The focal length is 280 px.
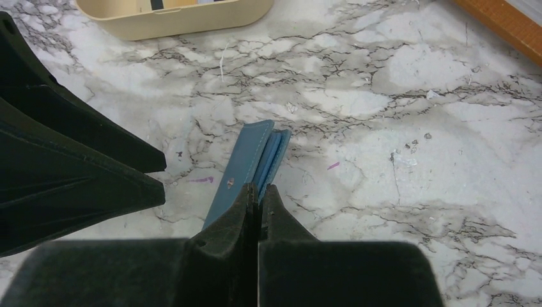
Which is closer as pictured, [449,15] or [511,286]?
[511,286]

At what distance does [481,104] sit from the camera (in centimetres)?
23.5

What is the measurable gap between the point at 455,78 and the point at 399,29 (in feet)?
0.218

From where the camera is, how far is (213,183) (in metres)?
0.258

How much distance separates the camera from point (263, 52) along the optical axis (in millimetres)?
268

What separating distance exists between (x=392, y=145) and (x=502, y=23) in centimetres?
12.5

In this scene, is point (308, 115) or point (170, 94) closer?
point (308, 115)

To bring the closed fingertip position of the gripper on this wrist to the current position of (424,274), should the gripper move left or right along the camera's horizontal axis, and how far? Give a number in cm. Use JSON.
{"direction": "right", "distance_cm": 2.2}

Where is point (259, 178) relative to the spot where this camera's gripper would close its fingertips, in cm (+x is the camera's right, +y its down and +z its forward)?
(-0.3, -0.4, 3.5)

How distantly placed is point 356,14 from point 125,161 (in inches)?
9.33

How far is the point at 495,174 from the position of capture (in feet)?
0.742

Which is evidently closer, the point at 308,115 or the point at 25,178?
the point at 25,178

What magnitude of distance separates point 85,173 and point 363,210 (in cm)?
20.2

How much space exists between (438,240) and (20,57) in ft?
1.007

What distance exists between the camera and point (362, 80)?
0.825 ft

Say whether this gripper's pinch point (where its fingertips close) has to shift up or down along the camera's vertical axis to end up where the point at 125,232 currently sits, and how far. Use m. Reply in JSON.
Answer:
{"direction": "down", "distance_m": 0.055}

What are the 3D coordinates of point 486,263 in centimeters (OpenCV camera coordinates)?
(17.1, 8.7, 21.9)

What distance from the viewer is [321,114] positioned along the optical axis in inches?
9.94

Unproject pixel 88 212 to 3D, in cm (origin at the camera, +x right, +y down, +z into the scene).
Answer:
(-9.4, 2.9, 14.0)

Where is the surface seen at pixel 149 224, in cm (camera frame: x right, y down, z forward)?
(-11.6, 6.5, 26.2)

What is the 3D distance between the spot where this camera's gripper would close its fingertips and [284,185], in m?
0.101

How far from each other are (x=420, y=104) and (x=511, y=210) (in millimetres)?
111

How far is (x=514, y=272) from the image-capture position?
0.215 meters

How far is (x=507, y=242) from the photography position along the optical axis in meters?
0.219

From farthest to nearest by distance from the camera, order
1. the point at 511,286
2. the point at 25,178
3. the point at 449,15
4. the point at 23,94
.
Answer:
the point at 449,15 > the point at 511,286 > the point at 23,94 > the point at 25,178

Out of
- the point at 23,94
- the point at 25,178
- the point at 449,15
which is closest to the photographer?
the point at 25,178

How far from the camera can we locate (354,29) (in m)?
0.258
